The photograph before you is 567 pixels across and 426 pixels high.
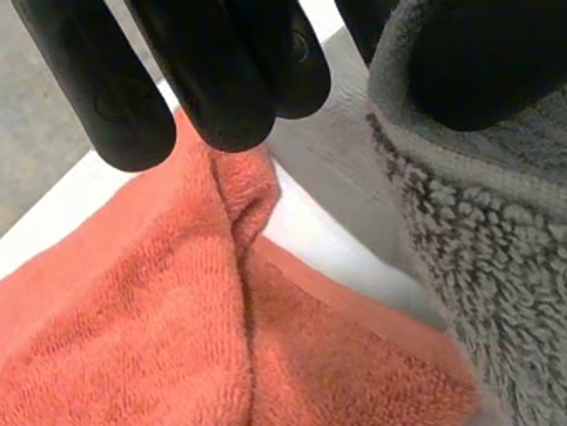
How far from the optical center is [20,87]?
590 millimetres

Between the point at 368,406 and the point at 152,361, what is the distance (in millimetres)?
91

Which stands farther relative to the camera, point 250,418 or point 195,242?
point 195,242

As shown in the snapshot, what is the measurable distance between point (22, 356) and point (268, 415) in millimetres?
110

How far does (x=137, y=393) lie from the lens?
0.782 feet

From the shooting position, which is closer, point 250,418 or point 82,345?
point 250,418

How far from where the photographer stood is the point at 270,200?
32.4cm

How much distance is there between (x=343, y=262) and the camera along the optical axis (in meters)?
0.27

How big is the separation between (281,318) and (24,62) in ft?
1.43

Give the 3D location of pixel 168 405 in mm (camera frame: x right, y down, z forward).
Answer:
(-39, 65, 230)

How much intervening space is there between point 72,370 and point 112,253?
0.05 meters

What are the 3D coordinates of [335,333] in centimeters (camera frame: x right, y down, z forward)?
(1.8, 4.0, 22.4)

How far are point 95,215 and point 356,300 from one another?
287 mm

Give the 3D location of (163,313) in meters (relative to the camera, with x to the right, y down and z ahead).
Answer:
(-0.046, 0.038, 0.256)

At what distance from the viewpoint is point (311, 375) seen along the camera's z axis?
0.21 m

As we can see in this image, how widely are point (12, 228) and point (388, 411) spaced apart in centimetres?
53.9

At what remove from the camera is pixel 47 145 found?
62.0 centimetres

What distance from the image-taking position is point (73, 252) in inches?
17.80

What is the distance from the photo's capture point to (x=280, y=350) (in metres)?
0.24

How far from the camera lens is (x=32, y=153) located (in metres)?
0.62
